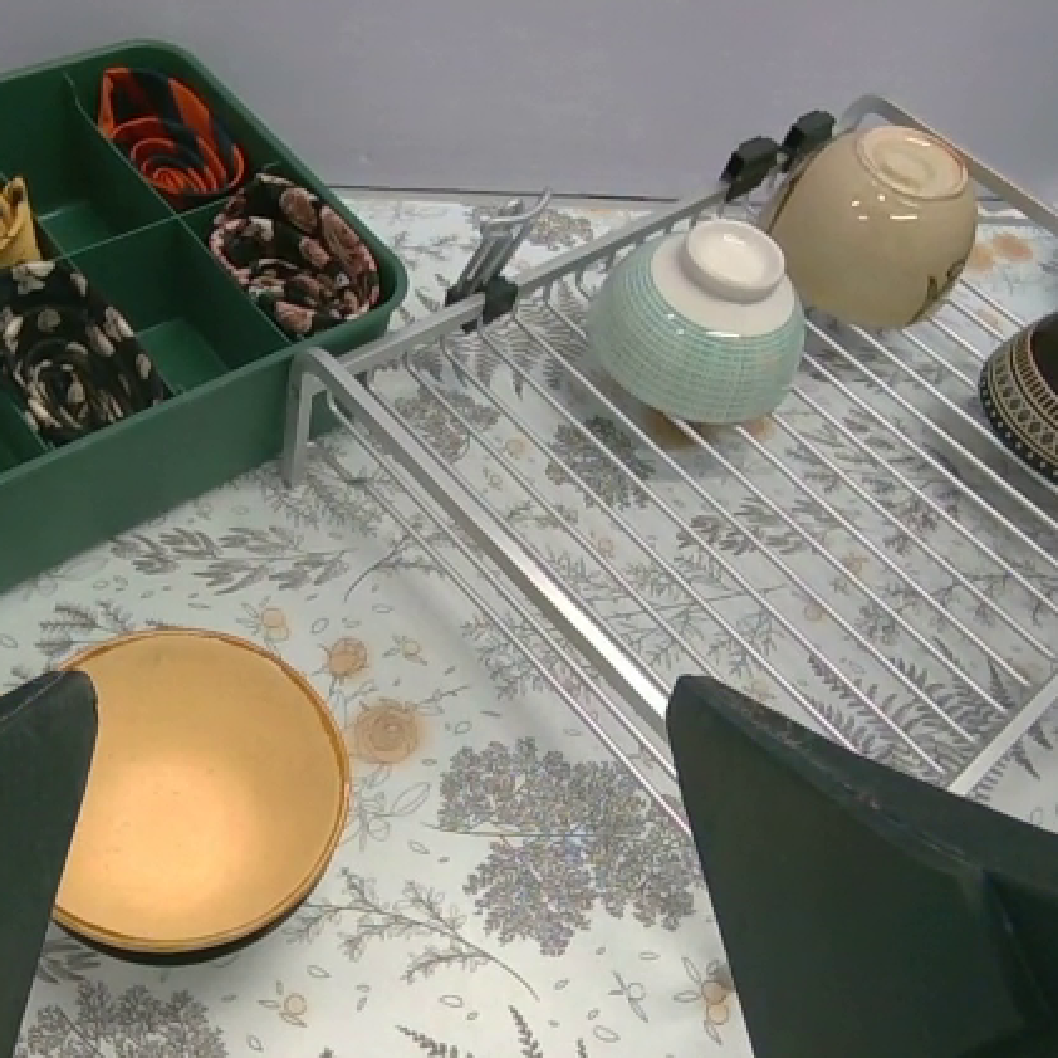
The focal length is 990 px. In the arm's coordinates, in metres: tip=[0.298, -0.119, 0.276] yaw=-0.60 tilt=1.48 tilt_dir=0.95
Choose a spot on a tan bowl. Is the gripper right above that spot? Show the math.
Tan bowl: pixel (217, 790)
Spot straight below the gripper: (277, 1018)
Gap right in the picture ≈ -0.029 m
Gap up in the picture ≈ 0.075 m
Picture right, in the arm's axes = (cos(yaw), sin(yaw)) = (cos(-0.60), sin(-0.60)) = (0.825, -0.565)
Picture up, in the arm's axes = (-sin(yaw), cos(yaw)) = (0.565, 0.825)
Move = gap right × picture right + gap up × picture up = -0.029 × (0.825, -0.565) + 0.075 × (0.565, 0.825) = (0.018, 0.078) m
Target = tip + move = (0.298, -0.119) + (0.018, 0.078) = (0.316, -0.041) m
Distance to move = √(0.018² + 0.078²) = 0.080 m
Lined up (within 0.02 m)? 0.080 ≥ 0.02, so no
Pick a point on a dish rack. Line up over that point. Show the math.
Dish rack: pixel (853, 559)
Spot straight below the gripper: (277, 1018)
Gap right in the picture ≈ 0.280 m
Gap up in the picture ≈ 0.225 m
Picture right, in the arm's axes = (cos(yaw), sin(yaw)) = (cos(-0.60), sin(-0.60)) = (0.825, -0.565)
Picture up, in the arm's axes = (-sin(yaw), cos(yaw)) = (0.565, 0.825)
Move = gap right × picture right + gap up × picture up = 0.280 × (0.825, -0.565) + 0.225 × (0.565, 0.825) = (0.358, 0.027) m
Target = tip + move = (0.298, -0.119) + (0.358, 0.027) = (0.656, -0.092) m
Distance to move = √(0.358² + 0.027²) = 0.359 m
Lined up already (within 0.02 m)? 0.359 ≥ 0.02, so no
